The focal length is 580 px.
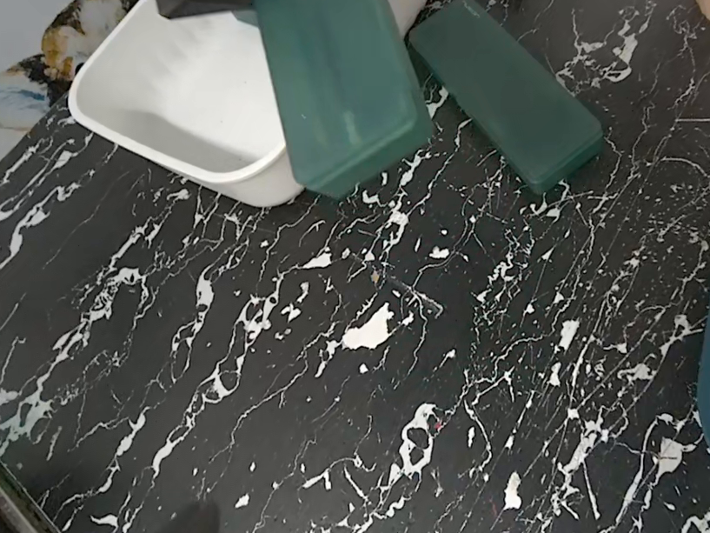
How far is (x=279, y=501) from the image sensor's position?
425mm

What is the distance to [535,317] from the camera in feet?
1.306

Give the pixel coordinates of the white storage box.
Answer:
(173, 149)

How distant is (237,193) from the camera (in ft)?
1.596

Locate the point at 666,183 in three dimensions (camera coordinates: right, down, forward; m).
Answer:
(0.232, -0.057, 0.395)

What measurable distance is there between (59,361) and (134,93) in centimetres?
23.7

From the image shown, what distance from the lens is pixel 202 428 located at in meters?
0.470

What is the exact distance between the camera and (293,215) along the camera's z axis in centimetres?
51.5

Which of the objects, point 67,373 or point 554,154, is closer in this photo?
point 554,154

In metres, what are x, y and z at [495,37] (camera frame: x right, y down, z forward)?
(0.121, -0.184, 0.473)

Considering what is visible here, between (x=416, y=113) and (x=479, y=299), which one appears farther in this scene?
(x=479, y=299)

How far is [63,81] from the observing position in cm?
74.7

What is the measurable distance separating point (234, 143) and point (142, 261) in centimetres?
12.3

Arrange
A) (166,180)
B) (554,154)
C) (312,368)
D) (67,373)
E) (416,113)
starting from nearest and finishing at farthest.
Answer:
(416,113) < (554,154) < (312,368) < (67,373) < (166,180)

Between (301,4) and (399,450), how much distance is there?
26.7cm

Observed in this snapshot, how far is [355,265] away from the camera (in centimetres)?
47.3

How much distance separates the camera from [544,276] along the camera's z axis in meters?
0.406

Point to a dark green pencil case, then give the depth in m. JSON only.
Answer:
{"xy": [338, 66], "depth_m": 0.288}

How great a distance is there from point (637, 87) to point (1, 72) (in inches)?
25.95
